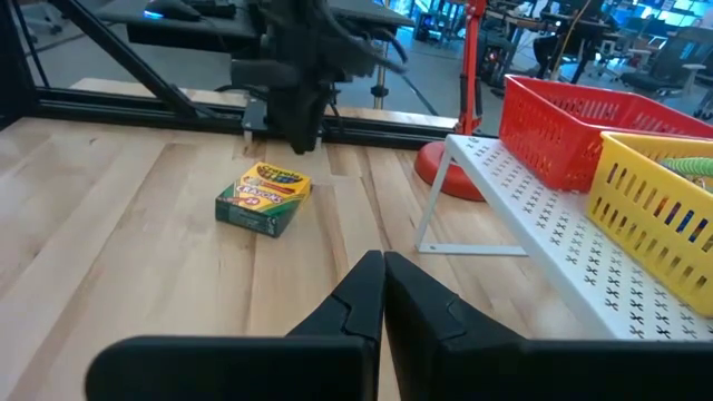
Q1. For this image, determine the depth of the yellow basket located at (644, 198). Roughly is fine. Use a full sentence.
A1. Seen from the camera, the yellow basket located at (644, 198) lies at a depth of 20 centimeters.

Q2. Check whether the yellow-and-green crayon box located at (259, 204) measures more than 5 centimeters from side to side. True or false?
A2. True

Q3. Could you estimate how far the yellow-and-green crayon box located at (259, 204) is from the camera? Roughly is fine. Use a full sentence.
A3. The yellow-and-green crayon box located at (259, 204) is at a depth of 38 centimeters.

